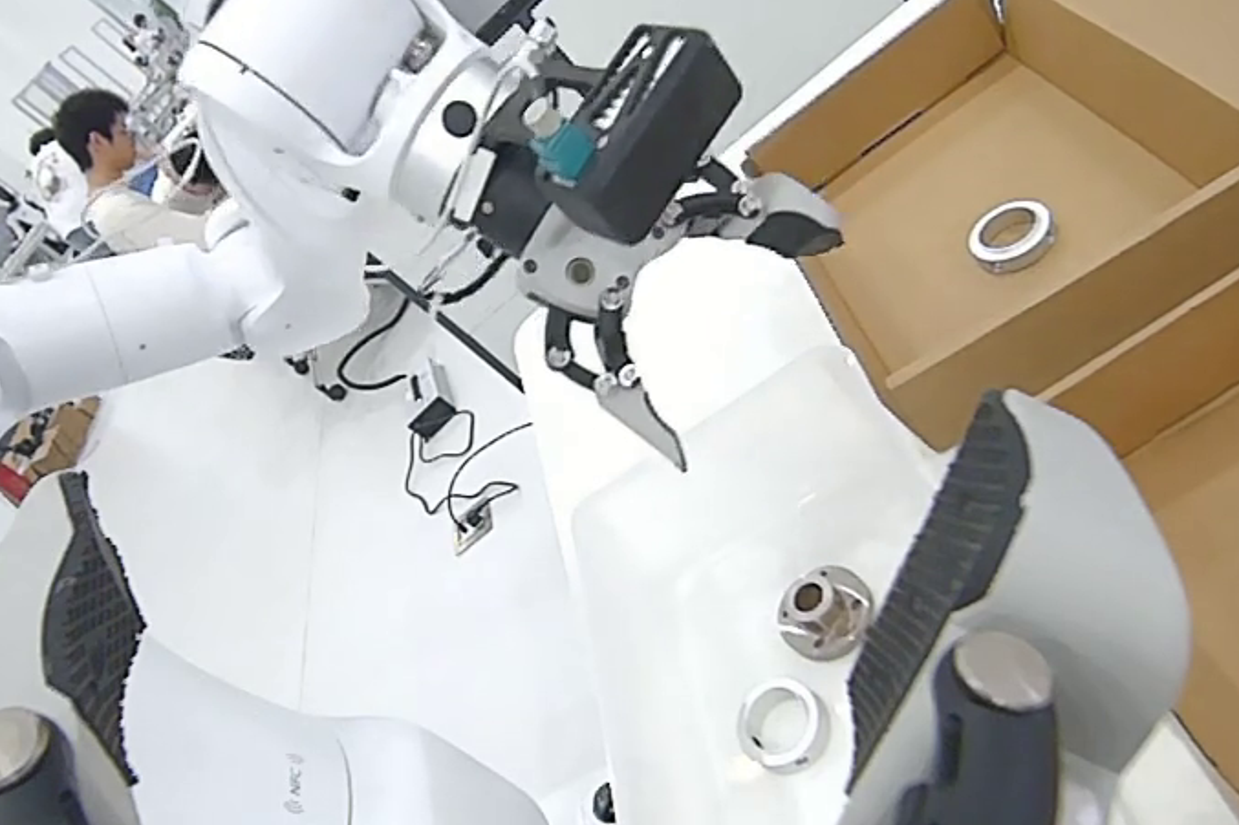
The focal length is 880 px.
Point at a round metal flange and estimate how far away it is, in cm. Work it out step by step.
Location: (1036, 229)
Endpoints: (973, 255), (1051, 216)
Size in the image = sqrt((1051 - 973)^2 + (255 - 216)^2) = 87 px
Actual size: about 5.2 cm
Depth = focal length * actual size / size in the image = 880 * 5.2 / 87 = 52.6 cm
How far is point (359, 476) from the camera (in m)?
3.023
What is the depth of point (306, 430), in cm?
357.3
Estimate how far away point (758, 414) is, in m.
0.523
